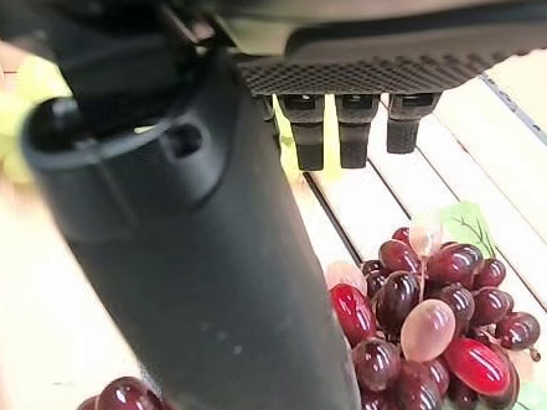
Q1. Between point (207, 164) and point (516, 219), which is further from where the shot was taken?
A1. point (516, 219)

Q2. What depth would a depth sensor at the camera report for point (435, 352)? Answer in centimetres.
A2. 15.0

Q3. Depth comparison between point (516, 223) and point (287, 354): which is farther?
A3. point (516, 223)

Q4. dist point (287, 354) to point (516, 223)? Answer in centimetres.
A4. 28.7

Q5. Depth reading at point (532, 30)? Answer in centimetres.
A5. 5.0

